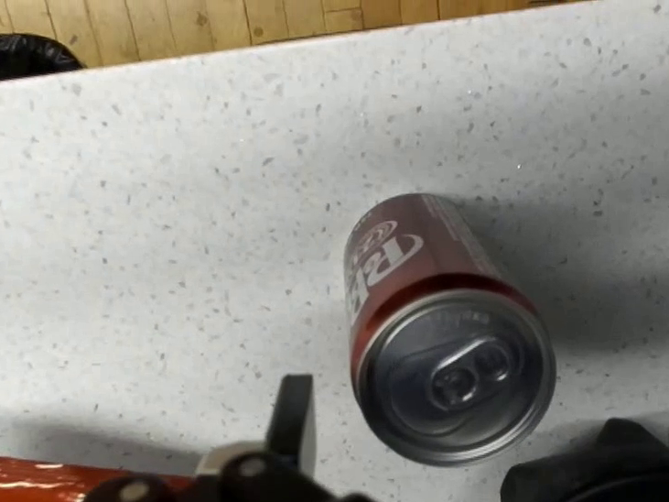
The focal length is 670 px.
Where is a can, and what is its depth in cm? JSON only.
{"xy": [454, 376], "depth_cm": 17.3}
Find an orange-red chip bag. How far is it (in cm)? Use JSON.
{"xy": [6, 500], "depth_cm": 25.5}
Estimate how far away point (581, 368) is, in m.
0.291
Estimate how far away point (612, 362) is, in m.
0.291
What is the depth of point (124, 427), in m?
0.296
